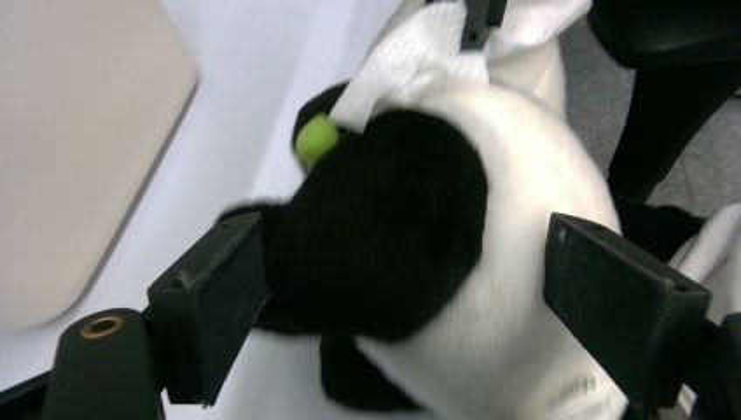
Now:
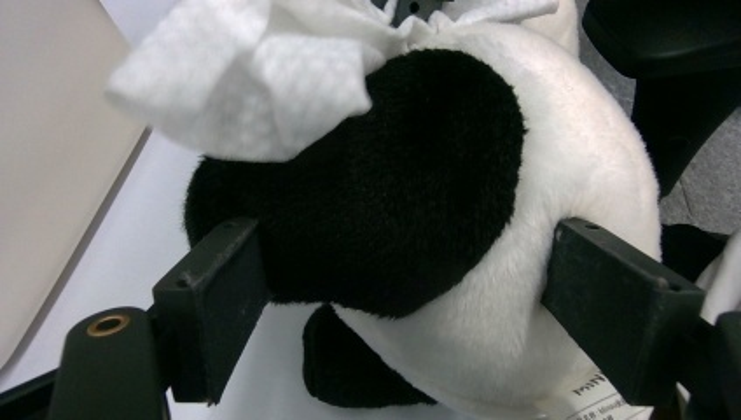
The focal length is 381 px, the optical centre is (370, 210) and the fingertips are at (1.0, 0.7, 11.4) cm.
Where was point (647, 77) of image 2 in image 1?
[646, 67]
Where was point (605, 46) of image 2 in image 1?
[608, 39]
